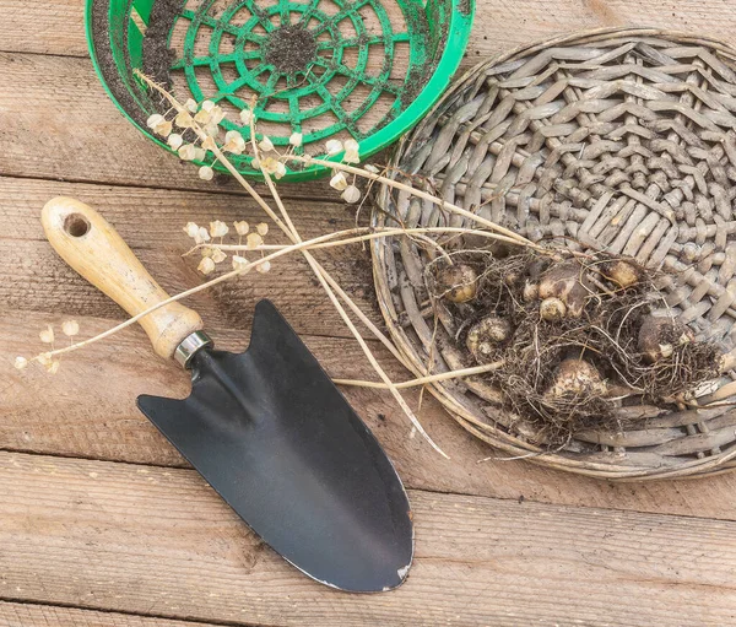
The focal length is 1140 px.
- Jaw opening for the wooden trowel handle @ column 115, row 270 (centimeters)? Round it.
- Roughly 3 cm.
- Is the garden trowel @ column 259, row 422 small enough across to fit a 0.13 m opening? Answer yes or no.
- Yes.
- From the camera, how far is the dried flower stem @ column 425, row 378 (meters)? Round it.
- Roughly 0.64 m.
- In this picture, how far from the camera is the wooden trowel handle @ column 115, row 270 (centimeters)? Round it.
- Roughly 65 cm.
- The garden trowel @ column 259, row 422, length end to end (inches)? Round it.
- Roughly 12 in.
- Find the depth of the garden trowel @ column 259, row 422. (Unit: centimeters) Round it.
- Roughly 67 cm.
